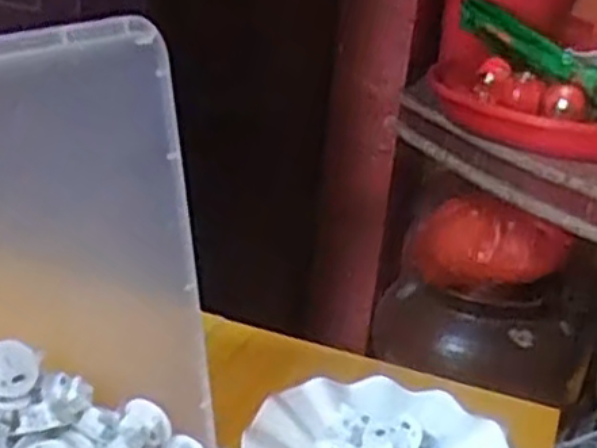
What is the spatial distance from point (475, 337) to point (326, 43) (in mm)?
464

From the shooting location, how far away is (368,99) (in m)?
1.319

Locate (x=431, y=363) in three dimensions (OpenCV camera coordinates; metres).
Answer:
(0.207, 0.217, 1.361)

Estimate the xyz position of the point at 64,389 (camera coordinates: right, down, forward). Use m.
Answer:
(-0.139, 0.099, 0.533)

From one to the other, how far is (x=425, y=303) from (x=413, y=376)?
0.603 metres

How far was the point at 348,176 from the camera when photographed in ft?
4.578

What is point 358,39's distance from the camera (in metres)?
1.264

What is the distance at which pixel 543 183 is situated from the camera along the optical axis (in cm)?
100.6

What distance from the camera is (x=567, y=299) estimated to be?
4.130ft

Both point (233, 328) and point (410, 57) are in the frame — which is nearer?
point (233, 328)

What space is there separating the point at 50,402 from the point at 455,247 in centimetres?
83.0

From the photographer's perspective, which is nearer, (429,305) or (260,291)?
(429,305)

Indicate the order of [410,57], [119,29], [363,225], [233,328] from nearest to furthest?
[119,29] → [233,328] → [410,57] → [363,225]

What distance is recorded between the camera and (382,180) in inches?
55.41

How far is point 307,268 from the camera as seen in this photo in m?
1.491

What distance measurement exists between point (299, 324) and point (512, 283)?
1.547ft

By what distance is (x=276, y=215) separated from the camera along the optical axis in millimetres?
1433

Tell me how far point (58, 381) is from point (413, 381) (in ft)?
0.921

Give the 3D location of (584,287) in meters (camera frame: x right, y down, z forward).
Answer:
(0.408, 0.090, 1.239)

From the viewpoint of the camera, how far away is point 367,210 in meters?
1.432

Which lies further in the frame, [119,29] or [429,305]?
[429,305]

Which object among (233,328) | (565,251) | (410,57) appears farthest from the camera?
(410,57)

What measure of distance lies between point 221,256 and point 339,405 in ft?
2.913
